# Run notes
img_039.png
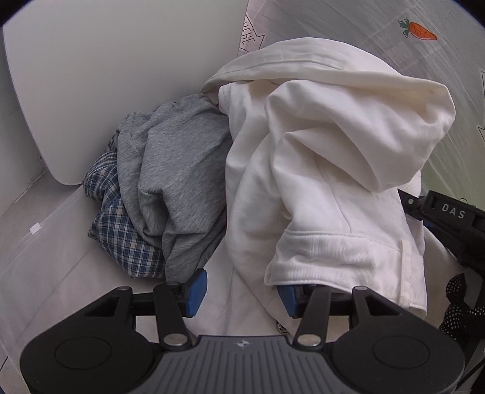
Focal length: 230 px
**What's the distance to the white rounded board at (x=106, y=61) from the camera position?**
About 16.3 cm.

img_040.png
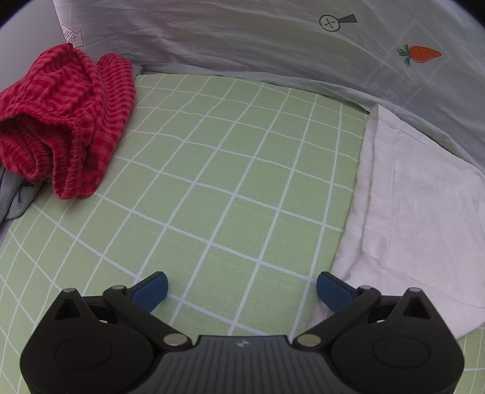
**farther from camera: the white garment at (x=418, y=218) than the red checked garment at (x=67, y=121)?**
Yes.

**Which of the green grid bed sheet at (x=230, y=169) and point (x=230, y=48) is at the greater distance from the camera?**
Point (x=230, y=48).

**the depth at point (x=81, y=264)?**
About 14.9 cm.

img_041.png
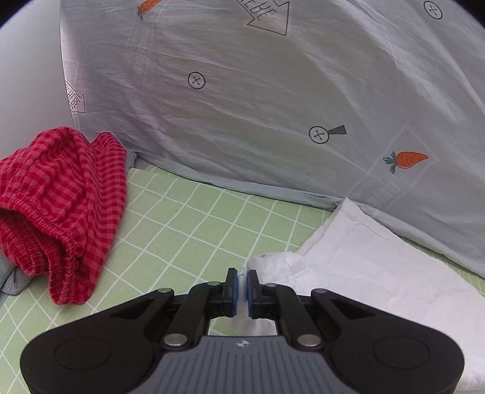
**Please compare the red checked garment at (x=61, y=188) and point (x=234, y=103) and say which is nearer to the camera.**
The red checked garment at (x=61, y=188).

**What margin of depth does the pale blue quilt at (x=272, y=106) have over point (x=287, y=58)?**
About 5.2 cm.

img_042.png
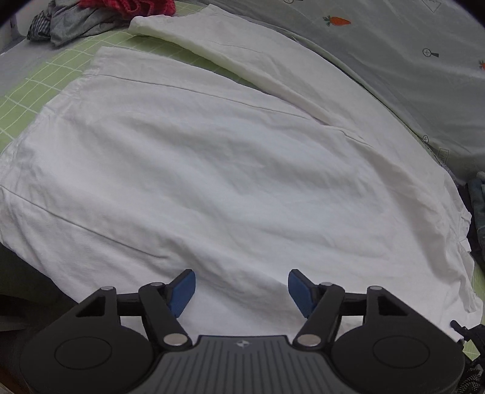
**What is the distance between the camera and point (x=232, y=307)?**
About 16.6 cm.

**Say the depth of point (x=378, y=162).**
About 29.3 cm.

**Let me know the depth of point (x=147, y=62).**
About 24.7 cm.

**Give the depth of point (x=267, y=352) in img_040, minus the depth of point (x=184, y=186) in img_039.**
-10.4 cm.

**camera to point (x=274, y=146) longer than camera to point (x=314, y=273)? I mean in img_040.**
Yes.

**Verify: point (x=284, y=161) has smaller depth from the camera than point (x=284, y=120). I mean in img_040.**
Yes.

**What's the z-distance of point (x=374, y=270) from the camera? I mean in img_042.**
About 23.6 cm.

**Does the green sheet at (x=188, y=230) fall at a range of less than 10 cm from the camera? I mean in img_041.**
No.

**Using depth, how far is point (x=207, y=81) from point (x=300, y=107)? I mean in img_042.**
About 13.4 cm.

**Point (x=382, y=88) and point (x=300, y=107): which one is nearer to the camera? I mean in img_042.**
Point (x=300, y=107).

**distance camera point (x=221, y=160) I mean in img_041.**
About 35.5 cm.

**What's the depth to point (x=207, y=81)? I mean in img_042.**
About 26.4 cm.

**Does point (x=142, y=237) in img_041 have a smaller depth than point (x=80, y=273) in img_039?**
No.

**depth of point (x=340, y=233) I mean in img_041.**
About 28.9 cm.

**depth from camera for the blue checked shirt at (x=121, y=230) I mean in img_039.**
About 16.7 cm.

